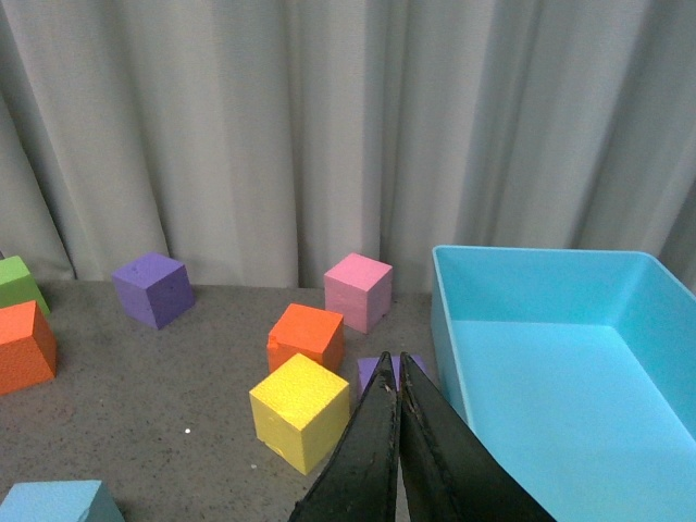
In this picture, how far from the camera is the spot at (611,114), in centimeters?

45.6 cm

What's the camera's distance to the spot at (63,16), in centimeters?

40.3 cm

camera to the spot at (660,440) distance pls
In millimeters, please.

385 mm

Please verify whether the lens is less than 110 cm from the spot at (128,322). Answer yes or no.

Yes

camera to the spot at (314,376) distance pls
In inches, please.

14.2 in

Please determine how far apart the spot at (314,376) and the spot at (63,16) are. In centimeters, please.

40.7 cm

